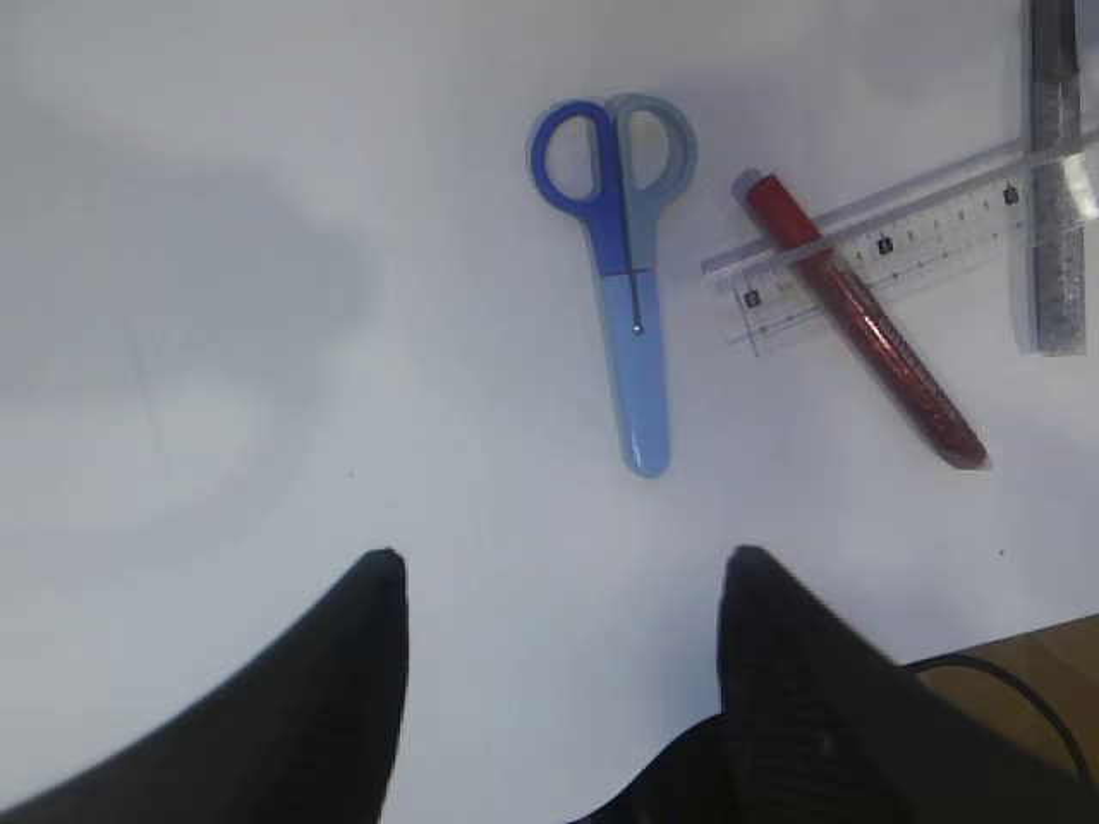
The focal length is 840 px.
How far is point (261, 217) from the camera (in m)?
0.252
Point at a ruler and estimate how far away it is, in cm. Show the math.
Location: (936, 227)
Edge pixels: (895, 189), (931, 285)
Size in pixels = √((931 - 895)² + (285 - 189)²) = 103 px
Real size ≈ 3.6 cm
Distance = focal length · real size / size in pixels = 840 · 3.6 / 103 = 29.4 cm
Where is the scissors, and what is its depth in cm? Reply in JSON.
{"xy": [620, 213], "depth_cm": 26.9}
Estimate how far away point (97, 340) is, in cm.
24.6
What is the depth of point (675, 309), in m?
0.281
